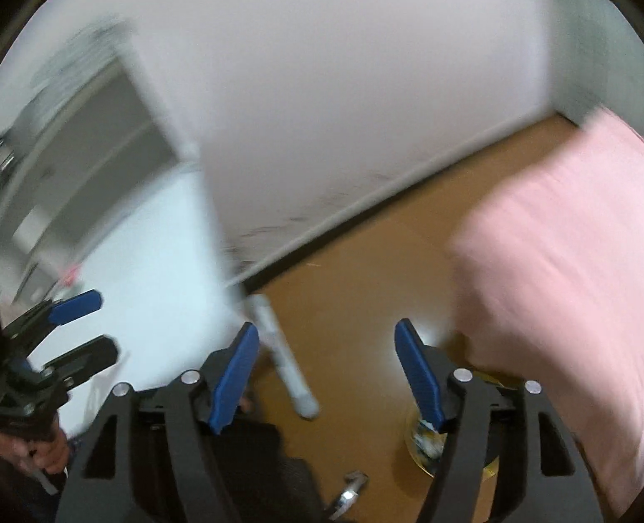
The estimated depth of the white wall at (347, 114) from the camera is 72.6 centimeters.
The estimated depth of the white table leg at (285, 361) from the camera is 83.0 centimeters.
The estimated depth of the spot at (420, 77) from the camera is 70.5 centimeters.
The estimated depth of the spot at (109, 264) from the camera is 34.2 centimeters.
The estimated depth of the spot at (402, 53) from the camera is 60.7 centimeters.
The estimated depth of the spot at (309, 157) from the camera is 78.6 centimeters.
